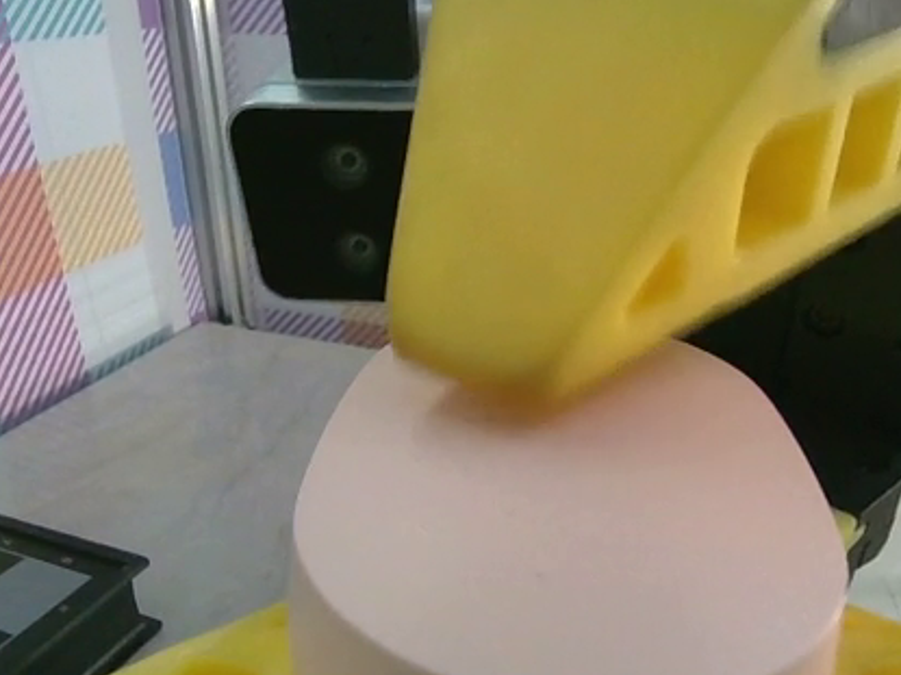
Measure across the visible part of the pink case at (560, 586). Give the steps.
Physical span ≈ 3.7 cm
Edge pixels: (292, 586), (845, 586)
Apparent span = 845 - 292 = 553 px
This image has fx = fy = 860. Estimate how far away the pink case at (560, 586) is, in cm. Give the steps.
Depth = focal length × physical span / apparent span = 860 × 3.7 / 553 = 5.8 cm
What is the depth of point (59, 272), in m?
0.67
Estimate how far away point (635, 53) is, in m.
0.06
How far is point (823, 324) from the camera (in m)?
0.14
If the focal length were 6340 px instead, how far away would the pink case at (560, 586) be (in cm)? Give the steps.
Depth = focal length × physical span / apparent span = 6340 × 3.7 / 553 = 42.4 cm
